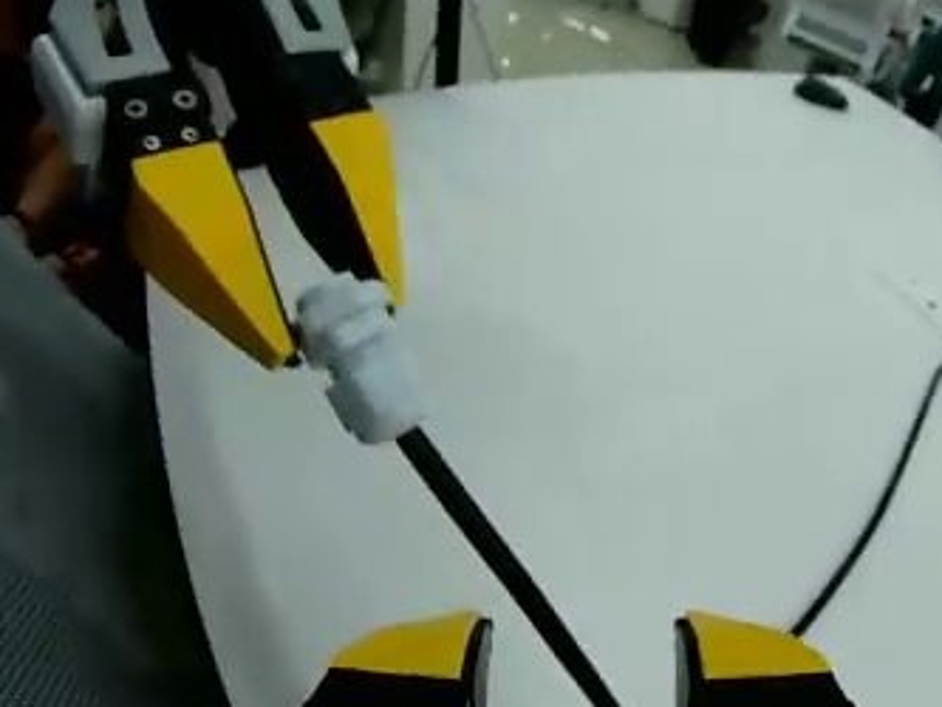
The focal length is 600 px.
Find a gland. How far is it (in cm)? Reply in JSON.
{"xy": [360, 354], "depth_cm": 11.3}
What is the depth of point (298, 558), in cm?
24.7
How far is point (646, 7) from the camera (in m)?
3.804
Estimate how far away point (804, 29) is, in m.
2.500
